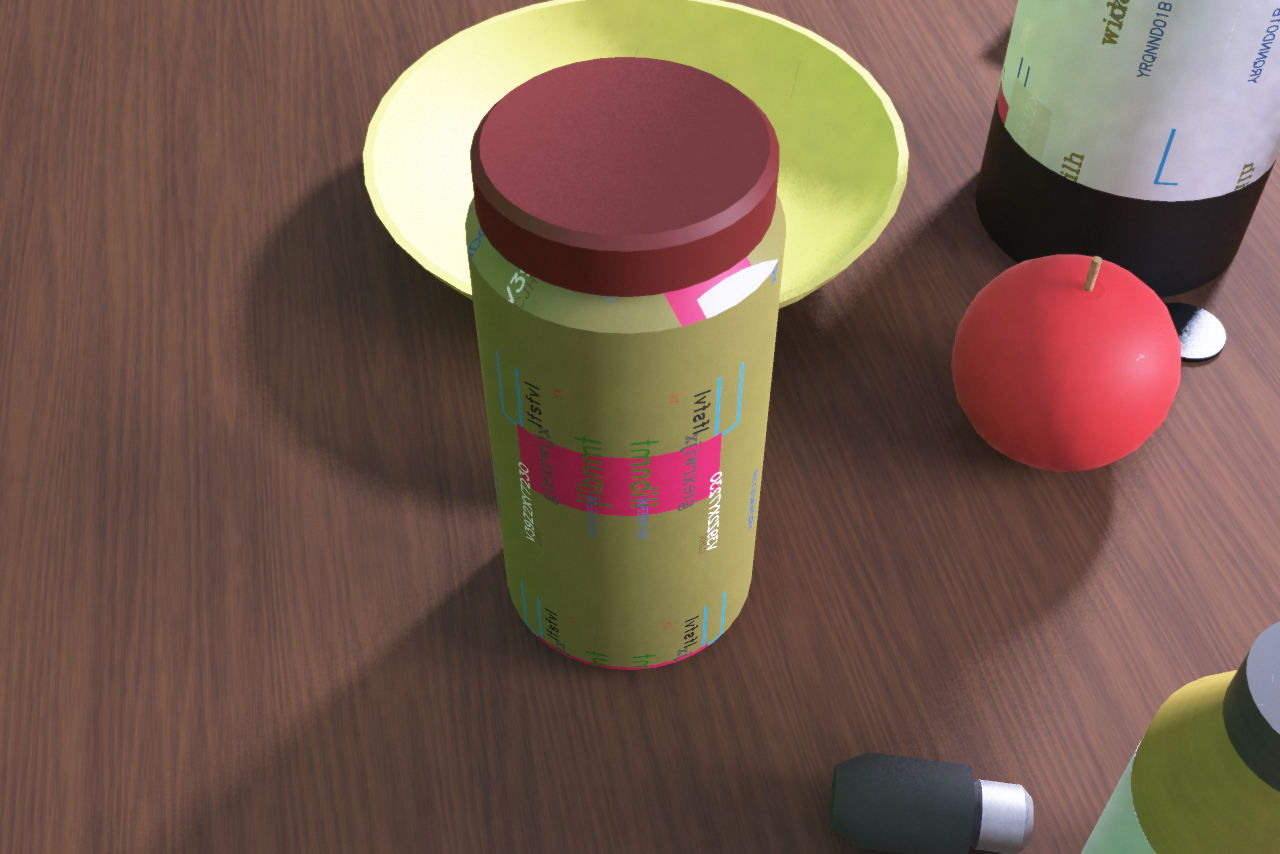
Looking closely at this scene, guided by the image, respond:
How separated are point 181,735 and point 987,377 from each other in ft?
0.74

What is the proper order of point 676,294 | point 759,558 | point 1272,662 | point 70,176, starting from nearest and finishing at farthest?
1. point 1272,662
2. point 676,294
3. point 759,558
4. point 70,176

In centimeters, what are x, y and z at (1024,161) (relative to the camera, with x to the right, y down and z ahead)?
(11.9, -8.2, 43.8)

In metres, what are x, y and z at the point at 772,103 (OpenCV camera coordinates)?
(0.046, -0.113, 0.494)

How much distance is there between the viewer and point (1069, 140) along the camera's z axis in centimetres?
41.8

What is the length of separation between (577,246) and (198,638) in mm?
175

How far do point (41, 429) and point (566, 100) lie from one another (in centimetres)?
21.9

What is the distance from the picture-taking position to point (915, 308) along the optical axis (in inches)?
17.59

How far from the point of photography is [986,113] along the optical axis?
51.5 cm

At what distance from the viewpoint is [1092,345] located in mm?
362

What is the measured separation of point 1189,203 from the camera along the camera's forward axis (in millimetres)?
421

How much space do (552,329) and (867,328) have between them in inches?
7.67

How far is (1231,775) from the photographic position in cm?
24.4

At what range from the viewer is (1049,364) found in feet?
1.20

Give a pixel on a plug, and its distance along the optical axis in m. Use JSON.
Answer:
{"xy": [926, 807], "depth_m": 0.312}

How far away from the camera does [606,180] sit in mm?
262

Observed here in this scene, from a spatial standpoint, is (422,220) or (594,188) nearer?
(594,188)

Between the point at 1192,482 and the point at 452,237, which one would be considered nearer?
the point at 1192,482
